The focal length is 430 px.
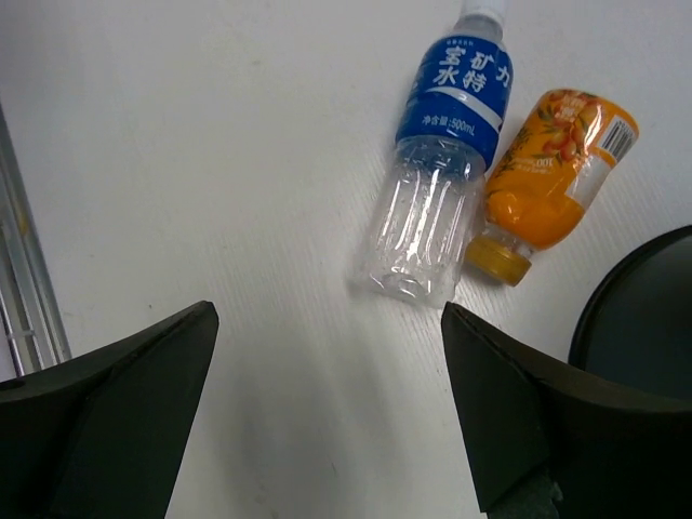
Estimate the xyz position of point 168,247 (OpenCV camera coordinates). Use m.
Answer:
(-0.132, -0.014, 0.312)

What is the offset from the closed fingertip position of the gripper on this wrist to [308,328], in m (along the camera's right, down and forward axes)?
(-0.020, 0.027, 0.149)

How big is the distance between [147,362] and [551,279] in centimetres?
27.0

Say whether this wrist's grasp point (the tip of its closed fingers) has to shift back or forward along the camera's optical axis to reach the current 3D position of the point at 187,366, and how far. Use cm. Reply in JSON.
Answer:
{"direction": "back", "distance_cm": 2.4}

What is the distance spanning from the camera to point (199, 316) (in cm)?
13.5

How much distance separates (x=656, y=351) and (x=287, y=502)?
24.9 centimetres

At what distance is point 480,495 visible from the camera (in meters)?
0.111

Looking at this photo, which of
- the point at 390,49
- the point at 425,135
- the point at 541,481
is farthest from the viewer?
the point at 390,49

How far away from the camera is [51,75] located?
0.333 metres

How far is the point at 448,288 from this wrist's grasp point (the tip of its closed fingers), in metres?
0.150

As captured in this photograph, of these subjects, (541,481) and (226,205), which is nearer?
(541,481)

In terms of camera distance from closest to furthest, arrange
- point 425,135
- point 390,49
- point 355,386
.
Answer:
1. point 425,135
2. point 355,386
3. point 390,49

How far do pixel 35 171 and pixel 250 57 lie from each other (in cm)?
18.9

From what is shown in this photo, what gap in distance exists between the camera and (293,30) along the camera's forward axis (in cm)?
32.3

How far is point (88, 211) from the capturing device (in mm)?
319

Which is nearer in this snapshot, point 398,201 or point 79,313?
point 398,201

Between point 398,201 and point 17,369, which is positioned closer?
point 398,201

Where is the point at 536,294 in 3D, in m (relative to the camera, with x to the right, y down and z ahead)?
(0.131, 0.020, 0.291)

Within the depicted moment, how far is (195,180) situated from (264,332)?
0.125m

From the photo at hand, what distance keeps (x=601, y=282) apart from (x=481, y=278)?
0.266 feet

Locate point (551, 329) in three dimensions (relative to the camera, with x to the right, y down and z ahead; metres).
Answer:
(0.141, 0.043, 0.288)

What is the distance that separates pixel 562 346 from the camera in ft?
0.940

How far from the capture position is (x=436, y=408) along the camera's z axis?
0.287 metres

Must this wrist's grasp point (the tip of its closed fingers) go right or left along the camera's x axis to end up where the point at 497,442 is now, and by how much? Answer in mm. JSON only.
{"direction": "right", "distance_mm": 42}

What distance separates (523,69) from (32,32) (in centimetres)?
38.6

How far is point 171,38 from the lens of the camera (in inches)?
12.96

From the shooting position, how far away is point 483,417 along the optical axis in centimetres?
10.8
